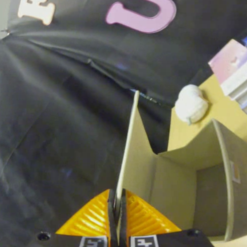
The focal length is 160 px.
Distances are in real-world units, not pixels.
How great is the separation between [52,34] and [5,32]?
0.46 metres

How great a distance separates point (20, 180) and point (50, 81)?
559 mm

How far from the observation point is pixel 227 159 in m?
0.20

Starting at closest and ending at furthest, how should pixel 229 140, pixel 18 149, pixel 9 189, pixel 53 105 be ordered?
pixel 229 140 < pixel 9 189 < pixel 18 149 < pixel 53 105

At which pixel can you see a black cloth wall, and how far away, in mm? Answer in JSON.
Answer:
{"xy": [34, 105], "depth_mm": 656}

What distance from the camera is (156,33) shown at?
0.69 metres

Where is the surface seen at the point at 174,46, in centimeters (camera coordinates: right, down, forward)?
(26.4, -45.4, 73.2)

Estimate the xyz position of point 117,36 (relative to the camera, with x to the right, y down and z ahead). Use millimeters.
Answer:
(-29, -533, 758)

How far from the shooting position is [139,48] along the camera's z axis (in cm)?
79.3

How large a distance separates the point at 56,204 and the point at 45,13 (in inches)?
43.97

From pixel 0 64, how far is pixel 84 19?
1.800 ft

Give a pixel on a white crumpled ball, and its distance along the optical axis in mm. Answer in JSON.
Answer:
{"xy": [191, 104], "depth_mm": 574}

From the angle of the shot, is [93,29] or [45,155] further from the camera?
[93,29]

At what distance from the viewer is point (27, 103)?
25.36 inches

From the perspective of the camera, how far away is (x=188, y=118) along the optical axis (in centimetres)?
59.4

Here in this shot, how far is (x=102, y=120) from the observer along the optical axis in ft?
2.54

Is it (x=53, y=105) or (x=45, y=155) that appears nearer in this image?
(x=45, y=155)

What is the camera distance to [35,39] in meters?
0.84

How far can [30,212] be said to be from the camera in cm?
43.3
